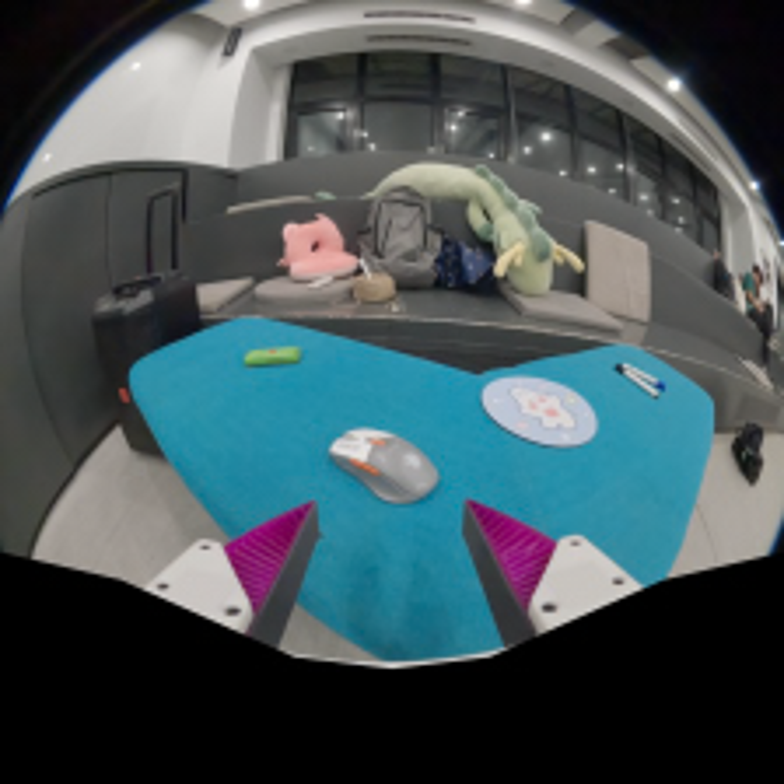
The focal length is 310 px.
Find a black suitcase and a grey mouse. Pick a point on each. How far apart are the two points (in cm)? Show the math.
Black suitcase: pixel (141, 316), depth ≈ 58.9 cm
Grey mouse: pixel (390, 467), depth ≈ 30.4 cm
Offset in the image plane ≈ 72.3 cm
Depth offset = 58.9 − 30.4 = 28.5 cm
Distance = √(offset in the image plane² + depth offset²) = √(72.3² + 28.5²) = 77.7 cm
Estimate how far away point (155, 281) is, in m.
0.657
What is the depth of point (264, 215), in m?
1.217
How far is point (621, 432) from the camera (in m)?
0.394
